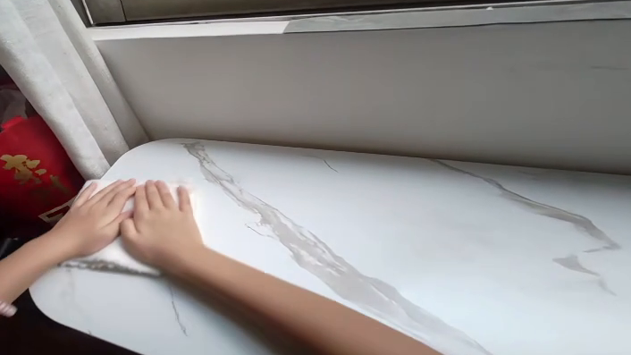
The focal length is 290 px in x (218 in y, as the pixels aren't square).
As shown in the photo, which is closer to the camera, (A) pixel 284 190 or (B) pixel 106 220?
(B) pixel 106 220

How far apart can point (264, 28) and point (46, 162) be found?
354mm

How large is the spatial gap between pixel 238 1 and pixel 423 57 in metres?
0.250

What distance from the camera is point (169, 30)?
0.358 m

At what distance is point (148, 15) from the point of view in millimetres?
406

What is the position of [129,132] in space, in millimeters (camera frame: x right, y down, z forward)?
(-291, -113, 429)

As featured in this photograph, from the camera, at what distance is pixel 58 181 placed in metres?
0.330

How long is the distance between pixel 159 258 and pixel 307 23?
37.6 centimetres

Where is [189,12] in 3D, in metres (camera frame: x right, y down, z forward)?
(-0.167, -0.318, 0.413)

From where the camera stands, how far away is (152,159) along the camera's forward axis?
1.337 ft

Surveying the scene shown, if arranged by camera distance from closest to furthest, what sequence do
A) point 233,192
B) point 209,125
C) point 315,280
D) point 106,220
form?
point 106,220, point 315,280, point 233,192, point 209,125

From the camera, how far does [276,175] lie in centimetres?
42.6

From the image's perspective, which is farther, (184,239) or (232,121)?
(232,121)

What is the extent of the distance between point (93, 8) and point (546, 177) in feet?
2.287

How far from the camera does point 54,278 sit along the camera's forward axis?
21.9 cm

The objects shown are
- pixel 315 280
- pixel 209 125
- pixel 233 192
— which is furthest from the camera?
pixel 209 125

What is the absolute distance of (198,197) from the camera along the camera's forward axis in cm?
36.3

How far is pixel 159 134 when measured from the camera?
18.32 inches

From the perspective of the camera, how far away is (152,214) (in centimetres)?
27.7

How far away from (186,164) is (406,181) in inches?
11.35

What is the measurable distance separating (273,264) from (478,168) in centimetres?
32.5

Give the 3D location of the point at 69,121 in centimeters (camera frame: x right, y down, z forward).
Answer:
(-30.0, -11.0, 29.7)

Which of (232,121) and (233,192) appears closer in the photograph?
(233,192)
